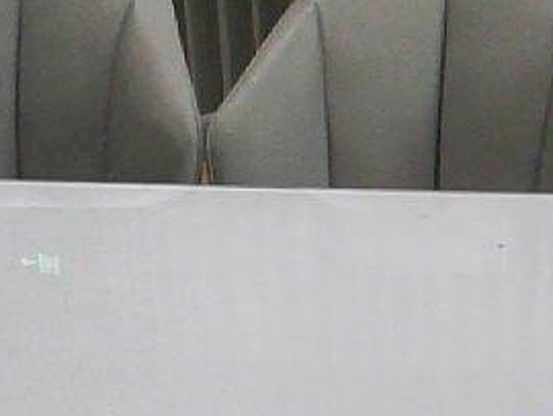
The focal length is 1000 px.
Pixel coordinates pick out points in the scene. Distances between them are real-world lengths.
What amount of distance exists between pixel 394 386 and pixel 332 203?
353 mm

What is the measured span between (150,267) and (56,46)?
22.97 inches

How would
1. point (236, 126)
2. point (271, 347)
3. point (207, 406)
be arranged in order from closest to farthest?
1. point (207, 406)
2. point (271, 347)
3. point (236, 126)

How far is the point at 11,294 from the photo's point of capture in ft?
2.427

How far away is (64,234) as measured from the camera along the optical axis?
2.811 ft

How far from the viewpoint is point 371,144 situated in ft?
4.085

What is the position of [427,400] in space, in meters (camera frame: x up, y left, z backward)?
(-0.108, -0.084, -0.554)

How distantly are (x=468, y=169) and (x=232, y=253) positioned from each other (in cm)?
52.7

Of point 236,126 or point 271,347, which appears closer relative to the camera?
point 271,347

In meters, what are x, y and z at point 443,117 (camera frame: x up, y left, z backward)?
(0.114, -0.210, -1.258)

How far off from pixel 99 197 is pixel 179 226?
11.9 centimetres

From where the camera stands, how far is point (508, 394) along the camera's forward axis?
553 mm

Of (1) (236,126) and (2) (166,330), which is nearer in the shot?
(2) (166,330)

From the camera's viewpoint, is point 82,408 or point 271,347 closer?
point 82,408

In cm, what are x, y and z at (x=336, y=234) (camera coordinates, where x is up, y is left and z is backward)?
(-2.2, -5.0, -83.1)

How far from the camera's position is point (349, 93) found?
4.071 feet

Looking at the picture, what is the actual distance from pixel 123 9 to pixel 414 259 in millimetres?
634

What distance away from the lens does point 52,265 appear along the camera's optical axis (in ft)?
2.593

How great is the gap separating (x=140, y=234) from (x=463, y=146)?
53.6 centimetres

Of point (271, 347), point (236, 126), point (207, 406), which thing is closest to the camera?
point (207, 406)

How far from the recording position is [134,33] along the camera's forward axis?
1.239 m

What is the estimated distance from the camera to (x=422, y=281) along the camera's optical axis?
0.721 meters

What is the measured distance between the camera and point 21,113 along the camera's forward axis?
1303 mm
